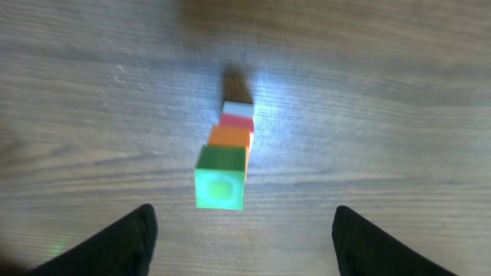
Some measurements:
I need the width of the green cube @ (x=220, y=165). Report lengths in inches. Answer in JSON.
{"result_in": 1.1}
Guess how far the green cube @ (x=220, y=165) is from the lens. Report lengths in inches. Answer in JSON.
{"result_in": 5.4}
